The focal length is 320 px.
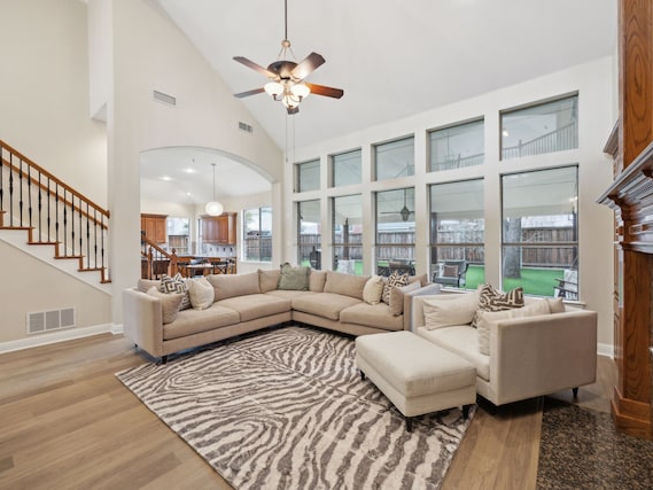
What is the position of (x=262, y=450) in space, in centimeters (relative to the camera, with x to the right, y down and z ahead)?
(-41, 130, 202)

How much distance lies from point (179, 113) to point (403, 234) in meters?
4.35

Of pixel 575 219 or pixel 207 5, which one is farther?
pixel 207 5

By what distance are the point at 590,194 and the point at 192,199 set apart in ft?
35.2

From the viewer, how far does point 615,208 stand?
227 centimetres

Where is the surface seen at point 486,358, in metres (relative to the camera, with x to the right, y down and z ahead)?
(1.22, 0.87, 2.42)

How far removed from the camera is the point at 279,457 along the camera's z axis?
196 centimetres

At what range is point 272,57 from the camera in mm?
5199

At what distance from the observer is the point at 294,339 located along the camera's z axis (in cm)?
421

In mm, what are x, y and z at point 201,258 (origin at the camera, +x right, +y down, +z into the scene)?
(-3467, 383, 8910)

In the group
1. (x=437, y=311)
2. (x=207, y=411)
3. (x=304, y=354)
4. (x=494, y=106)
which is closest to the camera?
(x=207, y=411)

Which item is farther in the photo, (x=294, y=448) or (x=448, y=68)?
(x=448, y=68)

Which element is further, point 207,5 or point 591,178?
point 207,5

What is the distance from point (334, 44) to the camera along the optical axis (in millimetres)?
4632

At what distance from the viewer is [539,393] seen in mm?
2359

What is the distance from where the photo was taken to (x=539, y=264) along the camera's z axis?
424 cm

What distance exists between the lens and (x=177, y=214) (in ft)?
36.4

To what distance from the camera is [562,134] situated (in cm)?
399

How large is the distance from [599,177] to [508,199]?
999 millimetres

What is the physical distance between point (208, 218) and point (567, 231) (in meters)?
9.92

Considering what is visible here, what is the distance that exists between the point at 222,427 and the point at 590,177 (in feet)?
15.1

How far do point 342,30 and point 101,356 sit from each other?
202 inches

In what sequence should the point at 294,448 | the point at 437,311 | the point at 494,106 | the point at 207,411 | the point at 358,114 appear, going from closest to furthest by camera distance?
the point at 294,448 < the point at 207,411 < the point at 437,311 < the point at 494,106 < the point at 358,114
